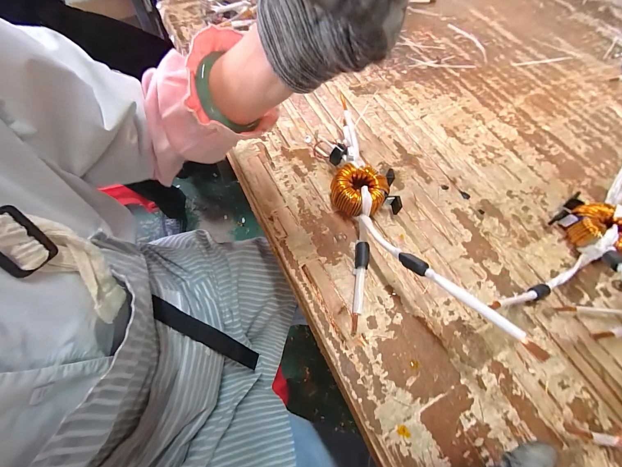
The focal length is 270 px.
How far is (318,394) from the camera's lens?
856 mm

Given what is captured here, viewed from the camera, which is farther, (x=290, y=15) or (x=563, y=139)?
(x=563, y=139)

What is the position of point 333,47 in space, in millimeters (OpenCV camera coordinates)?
(14, -112, 163)

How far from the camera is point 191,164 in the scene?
1.243 meters

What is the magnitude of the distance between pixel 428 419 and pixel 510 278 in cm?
19.7

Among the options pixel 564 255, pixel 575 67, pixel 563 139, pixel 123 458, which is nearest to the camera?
pixel 123 458

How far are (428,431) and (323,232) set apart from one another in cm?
23.2

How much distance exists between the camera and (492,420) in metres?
0.264

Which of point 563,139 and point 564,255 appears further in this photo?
point 563,139

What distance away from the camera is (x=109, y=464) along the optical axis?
0.916ft

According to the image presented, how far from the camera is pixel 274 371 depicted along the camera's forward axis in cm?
48.4

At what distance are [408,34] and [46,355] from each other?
29.11 inches

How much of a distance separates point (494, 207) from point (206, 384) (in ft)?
1.516

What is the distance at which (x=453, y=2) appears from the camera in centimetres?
65.2

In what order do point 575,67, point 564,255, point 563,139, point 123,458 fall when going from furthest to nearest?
point 575,67
point 563,139
point 564,255
point 123,458

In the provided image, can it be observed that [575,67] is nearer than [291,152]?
No

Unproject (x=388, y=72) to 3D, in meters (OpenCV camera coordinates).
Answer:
(0.149, -0.307, 0.514)

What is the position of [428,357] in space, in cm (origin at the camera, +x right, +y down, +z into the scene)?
(12.5, 13.1, 28.7)

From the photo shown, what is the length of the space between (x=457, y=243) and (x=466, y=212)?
5.4 centimetres

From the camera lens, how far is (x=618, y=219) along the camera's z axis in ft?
1.102

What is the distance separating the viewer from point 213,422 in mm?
380

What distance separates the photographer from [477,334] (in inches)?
11.89

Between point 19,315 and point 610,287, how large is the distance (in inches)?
22.62
